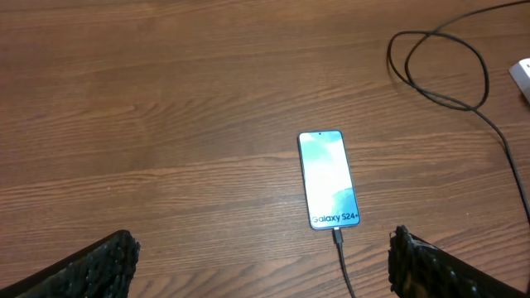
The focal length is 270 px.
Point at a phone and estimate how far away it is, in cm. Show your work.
Pixel: (328, 182)
Endpoints: (321, 130), (336, 227)
Size in the image = sqrt((336 - 321)^2 + (227 - 130)^2) = 98 px
Actual size ≈ 15.7 cm
Depth = focal length * actual size / size in the image = 270 * 15.7 / 98 = 43.3 cm
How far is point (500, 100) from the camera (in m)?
0.504
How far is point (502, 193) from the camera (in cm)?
43.5
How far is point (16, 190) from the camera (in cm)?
40.6
